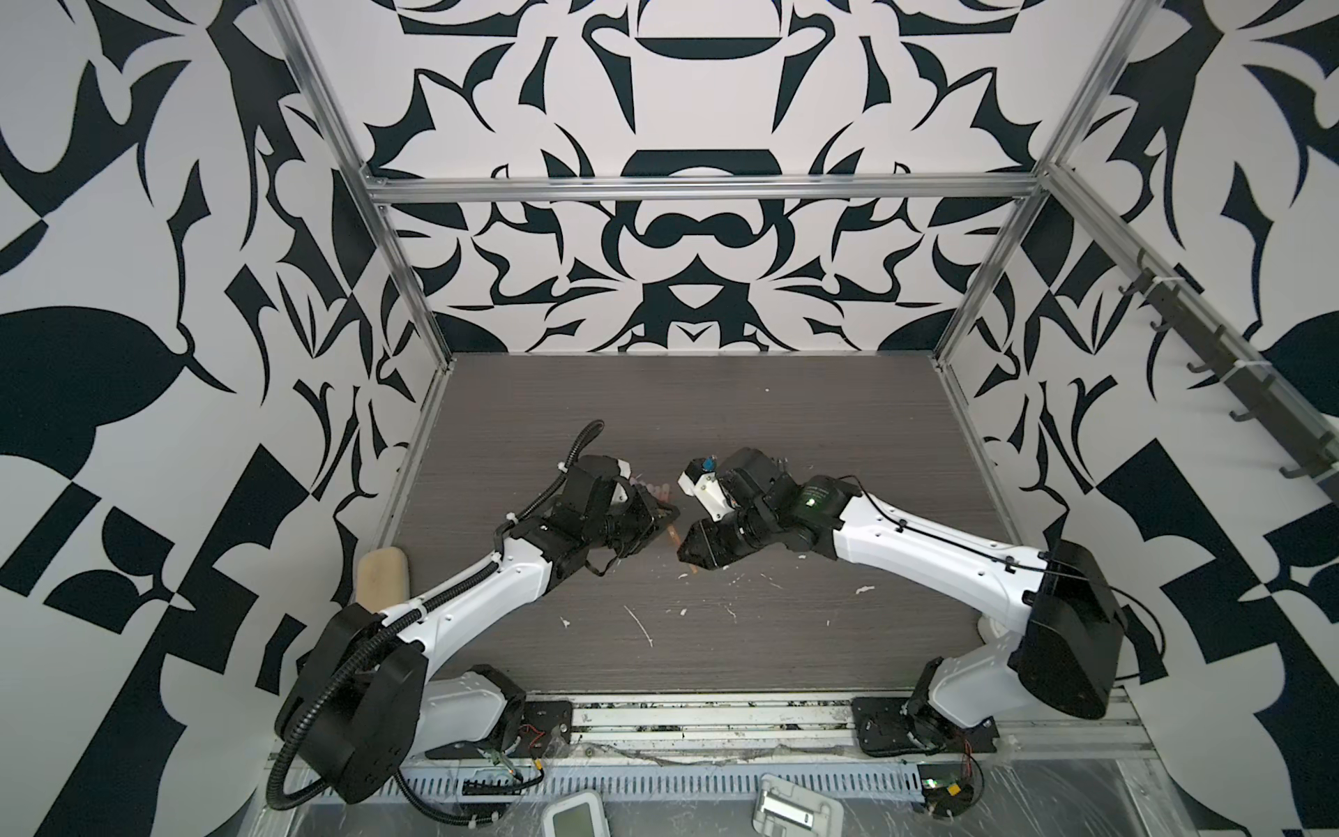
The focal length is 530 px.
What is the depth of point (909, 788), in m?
0.711
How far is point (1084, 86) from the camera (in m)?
0.825
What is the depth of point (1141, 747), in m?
0.746
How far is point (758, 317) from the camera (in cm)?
121.5
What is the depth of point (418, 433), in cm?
115.6
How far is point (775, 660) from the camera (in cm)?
81.3
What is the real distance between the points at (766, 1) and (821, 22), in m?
0.088
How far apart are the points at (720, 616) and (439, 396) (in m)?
0.790
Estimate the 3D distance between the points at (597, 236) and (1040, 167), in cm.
80.4
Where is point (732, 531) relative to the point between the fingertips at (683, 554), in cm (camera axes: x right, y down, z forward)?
6.0, -5.7, -10.1
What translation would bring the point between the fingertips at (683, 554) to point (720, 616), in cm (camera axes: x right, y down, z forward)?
6.2, 12.4, 8.7
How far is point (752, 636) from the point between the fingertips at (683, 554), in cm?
19.6
